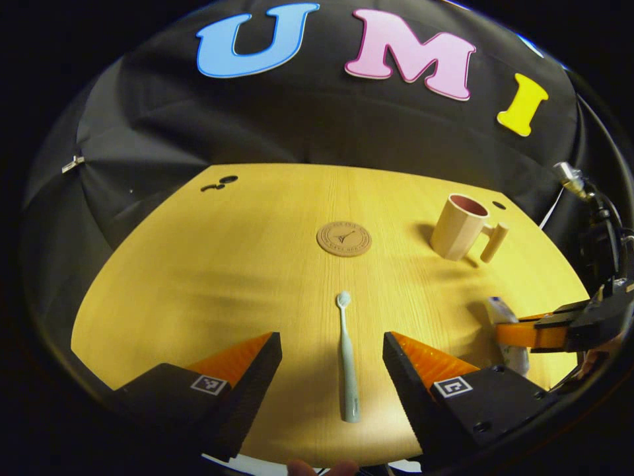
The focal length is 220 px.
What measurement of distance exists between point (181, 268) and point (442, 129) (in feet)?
2.381

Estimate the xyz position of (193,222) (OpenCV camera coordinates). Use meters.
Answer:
(-0.254, -0.037, 0.382)

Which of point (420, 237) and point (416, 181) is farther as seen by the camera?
point (416, 181)

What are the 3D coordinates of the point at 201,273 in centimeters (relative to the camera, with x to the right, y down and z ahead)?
(-17.5, 5.8, 28.1)

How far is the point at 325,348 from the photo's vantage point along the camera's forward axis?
205mm

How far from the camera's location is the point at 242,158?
1.948 feet

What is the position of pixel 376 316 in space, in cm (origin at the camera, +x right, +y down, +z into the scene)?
(7.2, 11.0, 23.8)

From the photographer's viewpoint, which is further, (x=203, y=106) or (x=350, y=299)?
(x=203, y=106)

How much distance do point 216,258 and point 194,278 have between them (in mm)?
53

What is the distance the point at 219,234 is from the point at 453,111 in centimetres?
68.4

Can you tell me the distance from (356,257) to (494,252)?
0.238m

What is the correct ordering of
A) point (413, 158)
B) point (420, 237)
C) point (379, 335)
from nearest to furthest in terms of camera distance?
1. point (379, 335)
2. point (420, 237)
3. point (413, 158)

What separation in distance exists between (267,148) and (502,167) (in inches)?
31.75

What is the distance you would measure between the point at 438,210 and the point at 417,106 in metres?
0.333

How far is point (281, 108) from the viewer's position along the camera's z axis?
46.1 cm

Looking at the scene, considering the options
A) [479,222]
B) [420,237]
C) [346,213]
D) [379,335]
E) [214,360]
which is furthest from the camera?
[346,213]

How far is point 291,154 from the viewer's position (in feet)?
1.926

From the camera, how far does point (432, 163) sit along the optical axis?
0.560 m

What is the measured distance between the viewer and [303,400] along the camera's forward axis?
15.1cm

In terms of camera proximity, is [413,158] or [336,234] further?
[413,158]

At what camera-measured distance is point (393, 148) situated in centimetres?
54.1

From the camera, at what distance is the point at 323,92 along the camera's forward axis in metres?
0.417

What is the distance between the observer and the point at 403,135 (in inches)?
19.75
